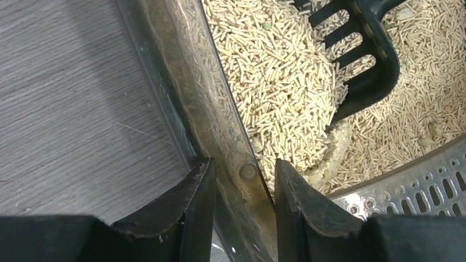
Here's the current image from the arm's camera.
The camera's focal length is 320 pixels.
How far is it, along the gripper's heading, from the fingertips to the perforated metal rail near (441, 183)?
0.8 centimeters
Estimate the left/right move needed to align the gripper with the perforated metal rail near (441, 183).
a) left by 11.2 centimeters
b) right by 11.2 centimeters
b
